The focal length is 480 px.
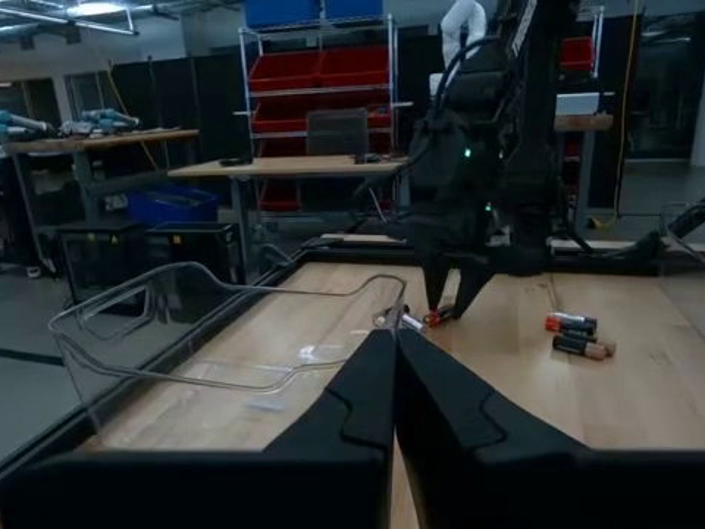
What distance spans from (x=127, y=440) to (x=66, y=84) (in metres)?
5.401

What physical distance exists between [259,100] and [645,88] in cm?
358.3

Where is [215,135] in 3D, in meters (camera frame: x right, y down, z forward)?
(-1.177, -1.099, 4.059)

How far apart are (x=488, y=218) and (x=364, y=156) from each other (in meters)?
2.768

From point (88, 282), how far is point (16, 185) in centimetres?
112.7

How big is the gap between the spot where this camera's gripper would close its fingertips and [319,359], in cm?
40.6

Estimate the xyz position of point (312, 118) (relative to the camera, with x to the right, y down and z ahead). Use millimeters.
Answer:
(-297, -1066, 3478)

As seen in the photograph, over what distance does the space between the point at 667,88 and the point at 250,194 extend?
3.952 metres

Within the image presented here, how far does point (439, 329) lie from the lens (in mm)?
555

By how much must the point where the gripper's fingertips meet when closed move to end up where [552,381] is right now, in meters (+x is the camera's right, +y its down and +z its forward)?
(0.177, 0.088, 0.331)

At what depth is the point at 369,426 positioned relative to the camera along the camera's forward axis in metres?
0.062

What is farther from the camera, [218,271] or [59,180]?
[59,180]

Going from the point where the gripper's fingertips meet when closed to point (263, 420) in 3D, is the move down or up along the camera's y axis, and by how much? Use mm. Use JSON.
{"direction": "down", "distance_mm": 114}

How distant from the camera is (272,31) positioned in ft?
12.116

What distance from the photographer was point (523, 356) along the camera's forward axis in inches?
19.17

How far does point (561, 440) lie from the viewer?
6.0cm

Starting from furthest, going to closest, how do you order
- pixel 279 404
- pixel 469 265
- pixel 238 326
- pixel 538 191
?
pixel 538 191, pixel 238 326, pixel 469 265, pixel 279 404

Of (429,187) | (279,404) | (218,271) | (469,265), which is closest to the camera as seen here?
(279,404)

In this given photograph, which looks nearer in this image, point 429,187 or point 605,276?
point 429,187

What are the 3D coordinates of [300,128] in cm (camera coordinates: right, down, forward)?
(-40.2, -104.1, 365.2)

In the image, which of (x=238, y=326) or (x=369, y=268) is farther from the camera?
(x=369, y=268)

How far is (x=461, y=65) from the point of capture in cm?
54.0

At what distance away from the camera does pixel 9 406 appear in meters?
1.893

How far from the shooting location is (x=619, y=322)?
54.9 cm

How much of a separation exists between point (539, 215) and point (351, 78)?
3.157 meters

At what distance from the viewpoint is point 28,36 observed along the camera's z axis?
15.410 ft

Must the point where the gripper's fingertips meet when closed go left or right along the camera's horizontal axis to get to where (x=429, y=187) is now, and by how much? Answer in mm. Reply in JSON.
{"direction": "right", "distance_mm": 69}
